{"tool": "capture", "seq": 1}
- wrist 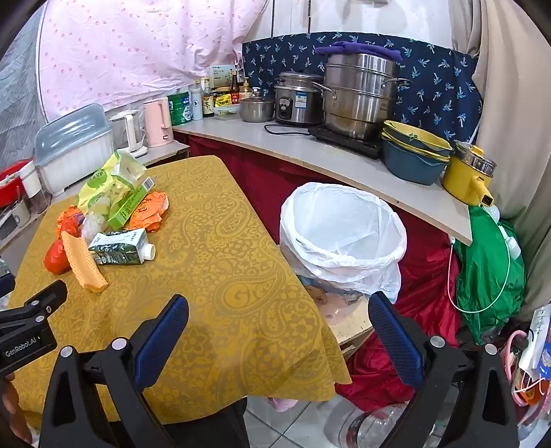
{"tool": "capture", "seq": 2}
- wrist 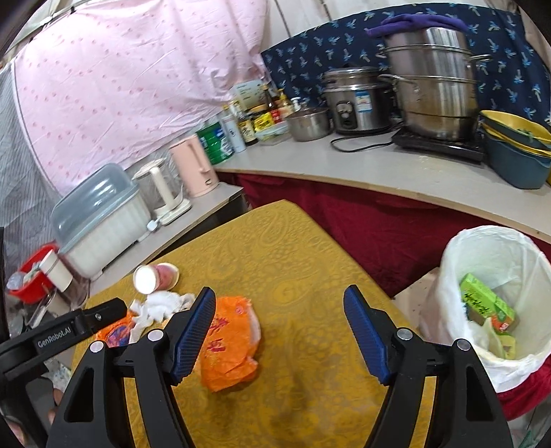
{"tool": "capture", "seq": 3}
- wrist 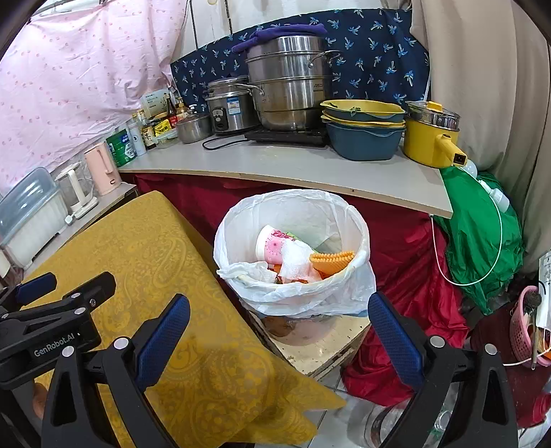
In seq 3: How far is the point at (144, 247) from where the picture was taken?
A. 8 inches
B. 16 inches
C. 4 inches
B. 16 inches
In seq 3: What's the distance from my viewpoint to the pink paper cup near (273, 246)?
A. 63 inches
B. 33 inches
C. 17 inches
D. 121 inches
C. 17 inches
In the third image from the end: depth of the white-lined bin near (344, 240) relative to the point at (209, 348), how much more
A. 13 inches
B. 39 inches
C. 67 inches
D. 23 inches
A. 13 inches
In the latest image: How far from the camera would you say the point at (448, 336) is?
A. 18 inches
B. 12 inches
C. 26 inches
A. 18 inches
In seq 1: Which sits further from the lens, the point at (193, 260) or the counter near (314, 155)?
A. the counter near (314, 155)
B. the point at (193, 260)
A. the counter near (314, 155)
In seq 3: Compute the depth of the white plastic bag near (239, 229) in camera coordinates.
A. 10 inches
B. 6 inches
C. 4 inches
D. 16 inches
D. 16 inches
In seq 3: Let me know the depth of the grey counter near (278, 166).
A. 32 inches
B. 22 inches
B. 22 inches
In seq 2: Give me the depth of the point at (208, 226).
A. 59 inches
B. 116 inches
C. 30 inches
C. 30 inches
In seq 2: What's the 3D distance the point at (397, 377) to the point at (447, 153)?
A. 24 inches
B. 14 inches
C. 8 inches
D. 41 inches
A. 24 inches
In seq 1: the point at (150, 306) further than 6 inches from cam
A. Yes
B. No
A. Yes
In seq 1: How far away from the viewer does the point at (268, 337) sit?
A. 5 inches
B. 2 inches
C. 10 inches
C. 10 inches
